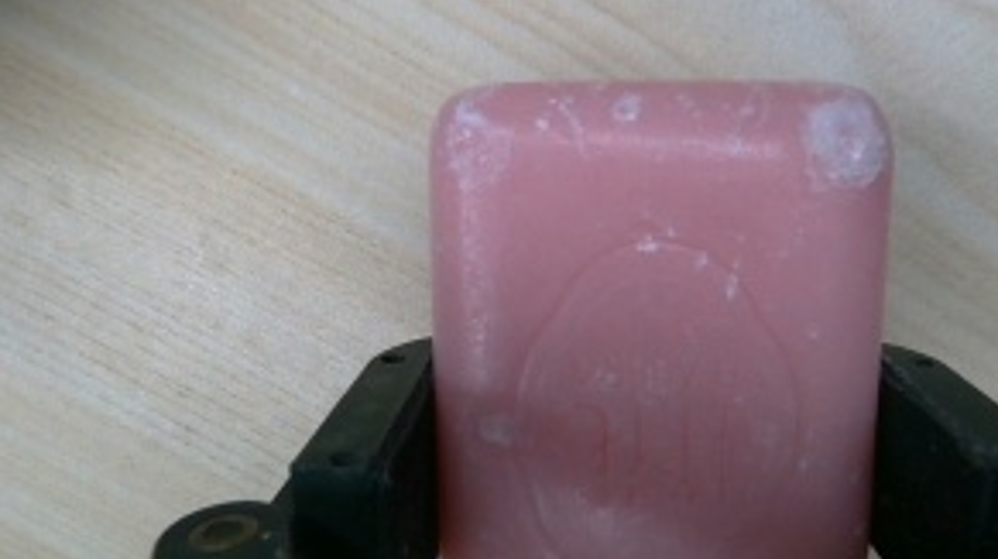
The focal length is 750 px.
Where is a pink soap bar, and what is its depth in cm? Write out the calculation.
Pixel: (660, 210)
Edges: (437, 399), (876, 399)
Size in the image = 876 - 437 = 439 px
Physical size ~ 4.9 cm
Depth = focal length * physical size / size in the image = 750 * 4.9 / 439 = 8.4 cm
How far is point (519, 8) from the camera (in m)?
0.119
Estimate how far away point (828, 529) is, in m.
0.082
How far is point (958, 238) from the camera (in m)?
0.119
